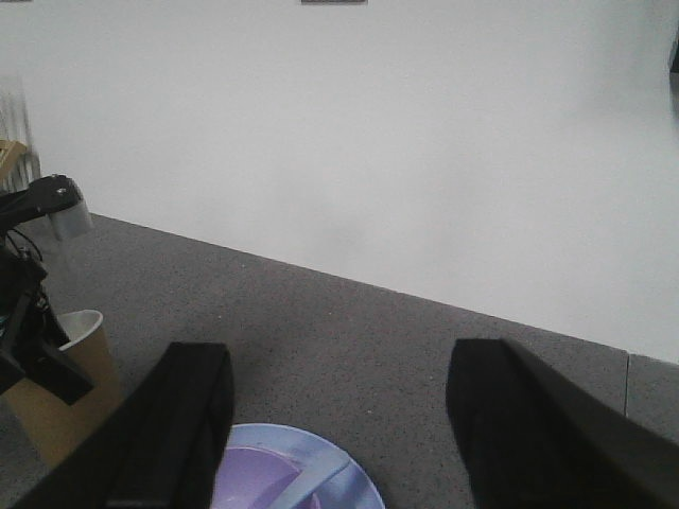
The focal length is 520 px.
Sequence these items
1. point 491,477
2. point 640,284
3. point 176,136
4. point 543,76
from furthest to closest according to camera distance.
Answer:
1. point 176,136
2. point 640,284
3. point 543,76
4. point 491,477

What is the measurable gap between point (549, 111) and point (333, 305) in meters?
0.345

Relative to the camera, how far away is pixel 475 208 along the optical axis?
24.10 inches

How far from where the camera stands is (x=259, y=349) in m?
0.609

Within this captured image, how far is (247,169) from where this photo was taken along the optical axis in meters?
0.750

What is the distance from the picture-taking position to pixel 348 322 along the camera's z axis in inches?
25.68

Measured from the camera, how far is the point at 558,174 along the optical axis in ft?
1.819

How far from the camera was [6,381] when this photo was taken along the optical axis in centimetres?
30.7

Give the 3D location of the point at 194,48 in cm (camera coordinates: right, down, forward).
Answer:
(-19.5, -25.6, 70.5)

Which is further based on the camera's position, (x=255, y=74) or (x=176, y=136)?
(x=176, y=136)

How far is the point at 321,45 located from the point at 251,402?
0.410 meters

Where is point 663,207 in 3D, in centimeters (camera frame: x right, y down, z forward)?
(32.0, -3.1, 52.1)

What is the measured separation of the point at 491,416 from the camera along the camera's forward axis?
0.296 feet

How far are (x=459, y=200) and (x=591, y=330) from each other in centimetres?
21.3

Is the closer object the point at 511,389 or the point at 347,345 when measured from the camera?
the point at 511,389

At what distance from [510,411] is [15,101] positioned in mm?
1071

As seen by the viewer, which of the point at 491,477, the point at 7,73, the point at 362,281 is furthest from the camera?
the point at 7,73

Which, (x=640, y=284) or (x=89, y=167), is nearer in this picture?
(x=640, y=284)

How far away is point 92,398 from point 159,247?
18.47 inches

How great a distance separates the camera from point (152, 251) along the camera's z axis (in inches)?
32.58

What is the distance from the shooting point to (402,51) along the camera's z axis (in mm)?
577

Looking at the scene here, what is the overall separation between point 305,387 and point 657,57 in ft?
1.512

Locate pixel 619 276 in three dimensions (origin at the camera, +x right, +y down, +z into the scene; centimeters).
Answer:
(30.2, 4.1, 56.9)
